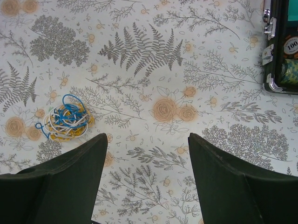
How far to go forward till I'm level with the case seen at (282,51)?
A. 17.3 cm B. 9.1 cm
A
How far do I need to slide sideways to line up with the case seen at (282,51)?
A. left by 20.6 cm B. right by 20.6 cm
B
